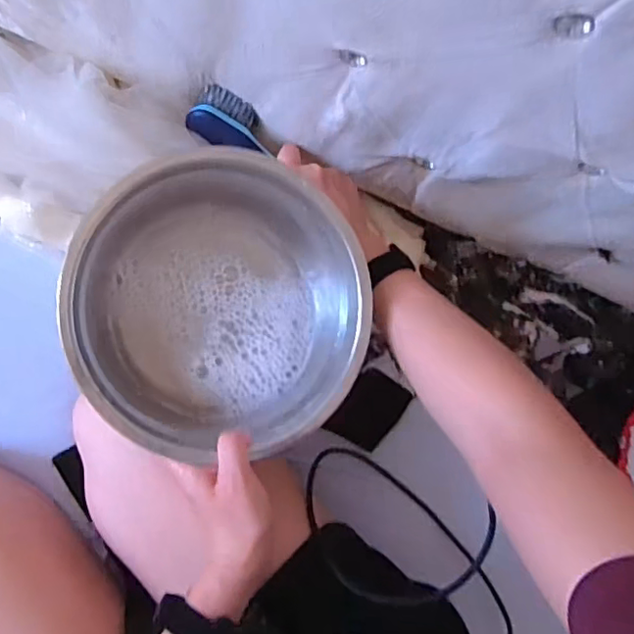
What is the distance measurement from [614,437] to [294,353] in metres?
0.418

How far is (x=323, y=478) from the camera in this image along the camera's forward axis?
55.2cm

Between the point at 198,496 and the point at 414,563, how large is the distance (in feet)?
0.878

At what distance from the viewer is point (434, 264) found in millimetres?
665

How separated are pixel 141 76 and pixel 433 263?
0.363 meters

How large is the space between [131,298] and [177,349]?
0.056m

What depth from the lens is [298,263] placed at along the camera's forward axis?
0.488 meters

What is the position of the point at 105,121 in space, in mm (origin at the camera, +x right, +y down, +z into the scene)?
(-189, -172, 479)

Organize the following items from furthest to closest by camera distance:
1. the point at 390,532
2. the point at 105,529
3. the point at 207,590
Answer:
the point at 390,532
the point at 105,529
the point at 207,590

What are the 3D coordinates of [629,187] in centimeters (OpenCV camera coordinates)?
(23.6, -10.2, 50.2)

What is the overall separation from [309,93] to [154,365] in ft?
0.846

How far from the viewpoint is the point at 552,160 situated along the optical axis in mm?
484

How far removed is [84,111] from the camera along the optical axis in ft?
1.554

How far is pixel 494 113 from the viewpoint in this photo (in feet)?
1.463

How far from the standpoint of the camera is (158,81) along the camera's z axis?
1.635 feet

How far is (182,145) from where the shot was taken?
50.8cm

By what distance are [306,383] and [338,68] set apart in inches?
9.71

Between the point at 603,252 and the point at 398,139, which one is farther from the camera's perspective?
the point at 603,252

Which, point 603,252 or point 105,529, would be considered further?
point 603,252

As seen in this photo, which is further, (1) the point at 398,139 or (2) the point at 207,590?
(1) the point at 398,139

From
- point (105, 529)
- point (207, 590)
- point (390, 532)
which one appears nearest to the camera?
point (207, 590)

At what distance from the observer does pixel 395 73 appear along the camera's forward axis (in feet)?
1.402

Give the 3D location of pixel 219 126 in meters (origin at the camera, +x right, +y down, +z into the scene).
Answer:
(-0.094, -0.173, 0.515)
